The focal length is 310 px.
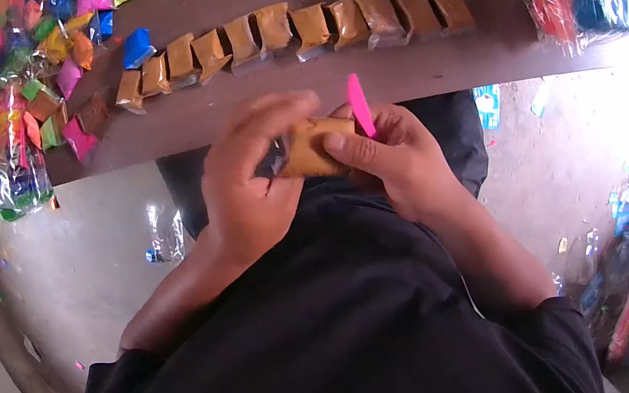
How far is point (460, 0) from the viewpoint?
1.009 ft

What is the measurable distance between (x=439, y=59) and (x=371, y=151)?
225 millimetres

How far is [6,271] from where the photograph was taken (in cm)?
136.3

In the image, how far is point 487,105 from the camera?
941mm

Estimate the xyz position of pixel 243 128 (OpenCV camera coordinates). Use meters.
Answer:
(-0.048, -0.046, 0.207)

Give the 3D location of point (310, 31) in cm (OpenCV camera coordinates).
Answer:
(0.1, -18.7, 32.5)

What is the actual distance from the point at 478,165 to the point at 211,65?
1.361ft

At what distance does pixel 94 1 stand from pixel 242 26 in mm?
253

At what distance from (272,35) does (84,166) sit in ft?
1.218

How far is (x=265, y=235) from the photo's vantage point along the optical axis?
0.239 meters

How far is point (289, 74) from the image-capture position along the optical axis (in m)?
0.361

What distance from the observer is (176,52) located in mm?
340

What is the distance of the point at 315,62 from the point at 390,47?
0.096 meters

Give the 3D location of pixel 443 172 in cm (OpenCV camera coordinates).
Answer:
(10.5, -1.7, 23.9)

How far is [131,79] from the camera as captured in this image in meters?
0.355

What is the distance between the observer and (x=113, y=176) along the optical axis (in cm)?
109.6

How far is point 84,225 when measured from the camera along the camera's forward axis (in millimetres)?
1181

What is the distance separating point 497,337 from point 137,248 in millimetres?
1325
